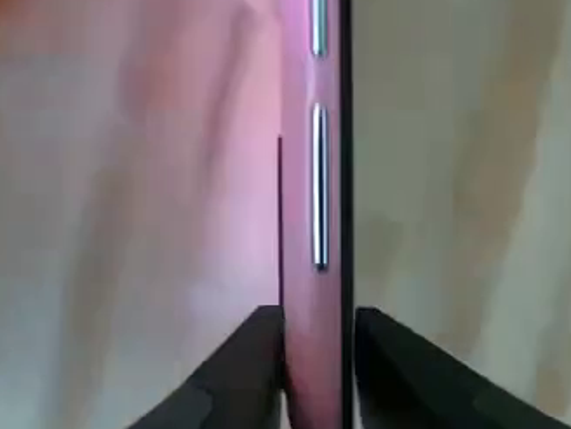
> Looking at this photo, what's the depth of the spot at pixel (23, 227)? Report lengths in centimetres. Reply in plain English.
In camera coordinates, the spot at pixel (23, 227) has a depth of 12.0 centimeters.
> Tell me the distance between the camera and the spot at pixel (6, 410). Report lengths in centimetres. Reply in plain English.
The range from the camera to the spot at pixel (6, 410) is 12.2 centimeters.
> How far apart, point to point, are the spot at pixel (284, 320) and the spot at pixel (248, 40)? Report lengths in centimetres. Reply in plain English.
In the real scene, the spot at pixel (284, 320) and the spot at pixel (248, 40) are separated by 8.0 centimeters, point to point.
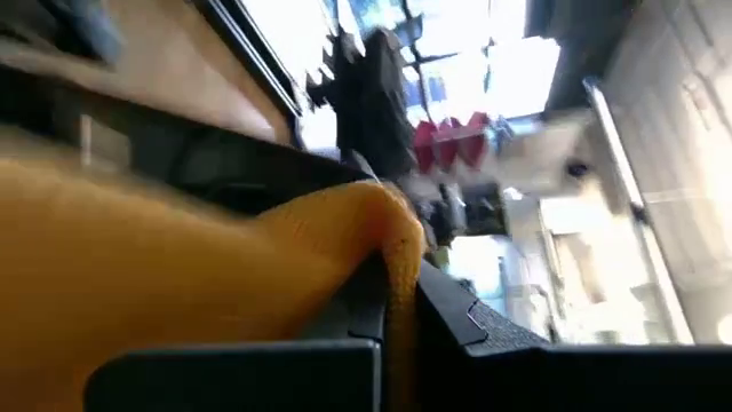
> Looking at this photo, what's the depth of the spot at pixel (129, 339)? Report lengths in centimetres. Reply in plain English.
In camera coordinates, the spot at pixel (129, 339) has a depth of 8.5 centimeters.
> Tell me the distance between the camera and the spot at pixel (347, 110). Report lengths in centimetres. Reply in plain English.
The range from the camera to the spot at pixel (347, 110) is 116.8 centimeters.
> How far apart, point to point, are the spot at pixel (508, 56) and the spot at pixel (137, 298)? Report lengths in centimetres. Reply in plain English.
In the real scene, the spot at pixel (508, 56) and the spot at pixel (137, 298) are separated by 414.3 centimeters, point to point.
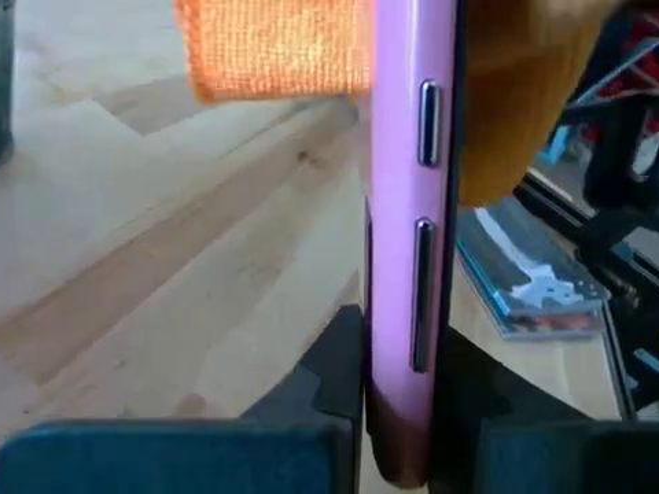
> Looking at this photo, what's the depth of the spot at pixel (111, 350)? Report lengths in centimetres. Reply in plain English.
In camera coordinates, the spot at pixel (111, 350) has a depth of 19.3 centimeters.
> Tell me the distance between the camera and the spot at pixel (14, 379). Report lengths in centimetres. Reply in plain English.
The range from the camera to the spot at pixel (14, 379) is 16.9 centimeters.
> How far apart, point to point, are the spot at pixel (611, 410) and the spot at pixel (89, 168)? Report lengths in centimetres. Reply in plain English.
In the real scene, the spot at pixel (611, 410) and the spot at pixel (89, 168) are separated by 41.5 centimeters, point to point.
